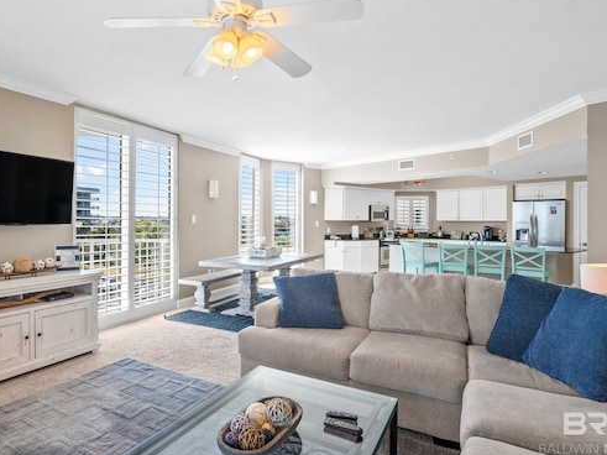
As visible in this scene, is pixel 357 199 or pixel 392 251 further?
pixel 357 199

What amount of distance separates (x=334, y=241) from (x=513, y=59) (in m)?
5.56

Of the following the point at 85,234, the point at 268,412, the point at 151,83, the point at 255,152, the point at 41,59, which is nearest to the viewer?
the point at 268,412

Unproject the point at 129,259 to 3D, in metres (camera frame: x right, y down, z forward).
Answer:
(-2.13, 0.38, 4.26)

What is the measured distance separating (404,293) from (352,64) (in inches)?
71.8

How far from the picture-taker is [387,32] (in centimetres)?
242

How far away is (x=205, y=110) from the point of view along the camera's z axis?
13.0ft

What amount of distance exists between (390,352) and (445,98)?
271 centimetres

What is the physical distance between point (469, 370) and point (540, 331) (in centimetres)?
45

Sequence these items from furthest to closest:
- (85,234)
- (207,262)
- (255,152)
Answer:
1. (255,152)
2. (207,262)
3. (85,234)

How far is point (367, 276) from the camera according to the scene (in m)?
3.04

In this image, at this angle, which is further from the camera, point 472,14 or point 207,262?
point 207,262

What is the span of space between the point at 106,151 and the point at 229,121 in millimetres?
1484

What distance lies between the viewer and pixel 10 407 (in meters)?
2.30

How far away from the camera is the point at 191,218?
523cm

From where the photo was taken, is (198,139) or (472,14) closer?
(472,14)

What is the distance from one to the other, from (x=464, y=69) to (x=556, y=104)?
1.58 m

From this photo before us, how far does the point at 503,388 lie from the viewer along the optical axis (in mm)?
1851

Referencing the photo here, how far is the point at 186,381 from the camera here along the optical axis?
9.15ft

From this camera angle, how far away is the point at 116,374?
2.88 metres

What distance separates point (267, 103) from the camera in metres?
3.79

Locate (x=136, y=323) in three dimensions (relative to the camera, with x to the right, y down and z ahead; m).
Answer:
(-2.04, 1.16, 4.28)

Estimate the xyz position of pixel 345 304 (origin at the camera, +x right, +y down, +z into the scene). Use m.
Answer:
(0.32, 0.60, 2.90)
